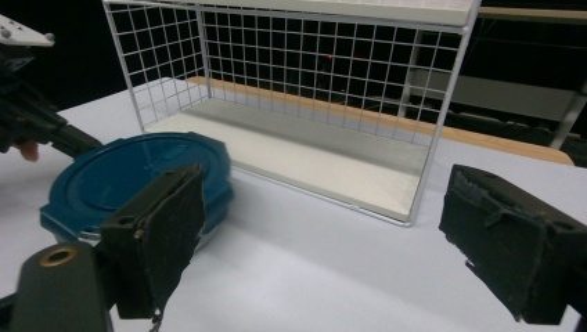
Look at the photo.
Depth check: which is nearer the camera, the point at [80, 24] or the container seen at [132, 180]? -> The container seen at [132, 180].
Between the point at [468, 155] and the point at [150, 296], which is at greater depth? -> The point at [468, 155].
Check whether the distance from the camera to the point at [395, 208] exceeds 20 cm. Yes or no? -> Yes.
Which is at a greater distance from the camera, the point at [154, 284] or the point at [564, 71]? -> The point at [564, 71].
